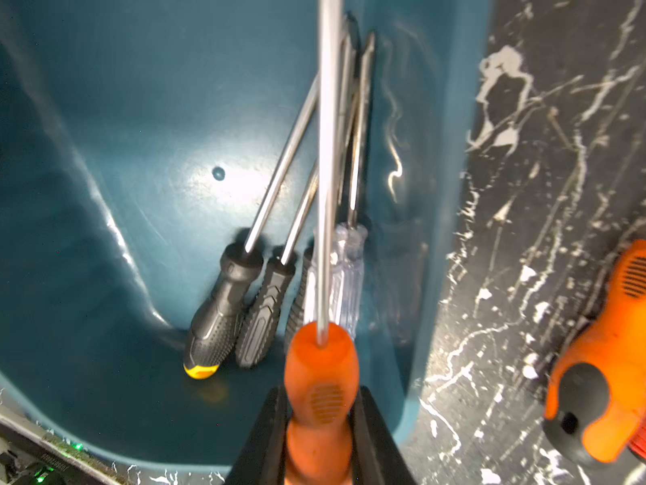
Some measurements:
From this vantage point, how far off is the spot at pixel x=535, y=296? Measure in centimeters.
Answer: 14.2
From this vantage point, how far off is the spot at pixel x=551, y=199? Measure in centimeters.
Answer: 13.1
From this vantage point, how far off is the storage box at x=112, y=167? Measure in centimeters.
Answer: 13.2
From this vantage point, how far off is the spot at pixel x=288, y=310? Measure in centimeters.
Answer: 16.1
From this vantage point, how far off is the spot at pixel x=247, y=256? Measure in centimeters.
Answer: 13.8
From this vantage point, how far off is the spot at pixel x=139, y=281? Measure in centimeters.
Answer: 15.7
